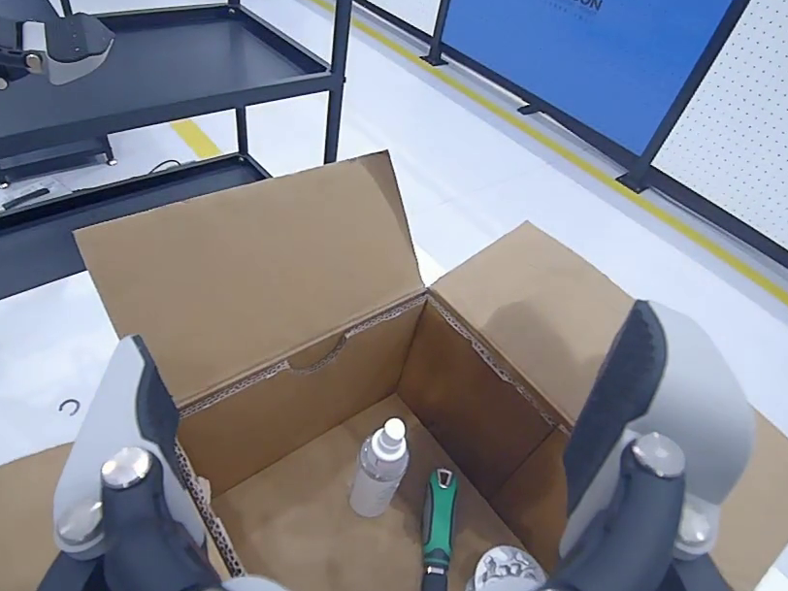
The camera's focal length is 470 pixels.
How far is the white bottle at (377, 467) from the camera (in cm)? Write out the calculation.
Real size ≈ 3.7 cm
Edges: (357, 462), (405, 474)
Apparent size = √((405 - 357)² + (474 - 462)²) = 49 px
Distance = focal length · real size / apparent size = 470 · 3.7 / 49 = 35.5 cm
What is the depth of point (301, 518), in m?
0.404
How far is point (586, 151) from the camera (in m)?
2.343
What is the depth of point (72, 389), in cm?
45.6
